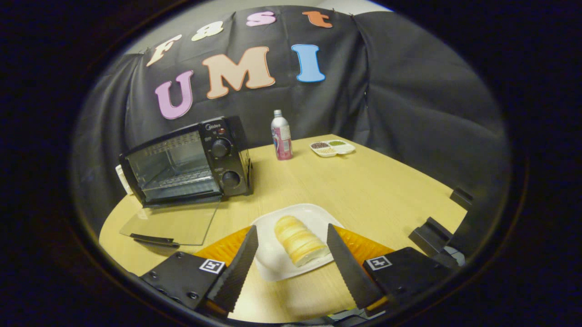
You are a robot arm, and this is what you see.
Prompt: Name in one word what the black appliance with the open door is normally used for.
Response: Toasting

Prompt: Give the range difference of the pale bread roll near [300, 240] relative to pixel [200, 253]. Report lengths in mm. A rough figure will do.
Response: The pale bread roll near [300, 240] is farther by 97 mm.

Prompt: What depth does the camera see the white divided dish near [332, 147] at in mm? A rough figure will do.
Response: 548 mm.

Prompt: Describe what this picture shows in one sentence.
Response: A fisheye view shows two black gripper fingers around a bread-like item on a white plate, with an open toaster oven, a bottle and a divided dish on a pale wooden table in front of a black cloth with colourful letters.

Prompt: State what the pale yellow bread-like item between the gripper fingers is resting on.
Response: The pale yellow bread-like item is resting on a white plate.

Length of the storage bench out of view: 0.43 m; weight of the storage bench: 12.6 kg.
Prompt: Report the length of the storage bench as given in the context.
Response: The storage bench is 0.43 m long.

